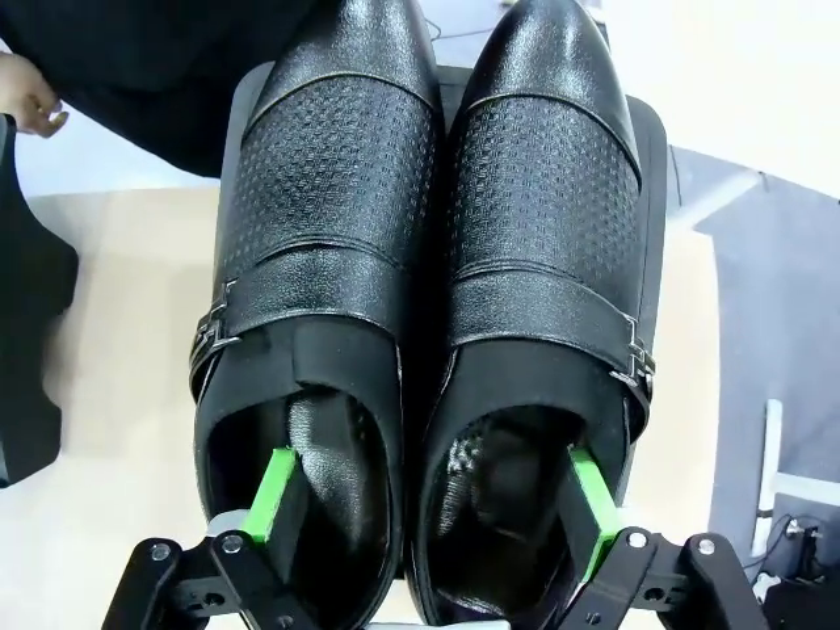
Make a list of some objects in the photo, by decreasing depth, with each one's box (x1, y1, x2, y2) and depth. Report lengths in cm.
black plastic part: [0, 116, 79, 487], 25.4 cm
black plastic part: [555, 528, 769, 630], 7.8 cm
black plastic part: [102, 530, 318, 630], 7.7 cm

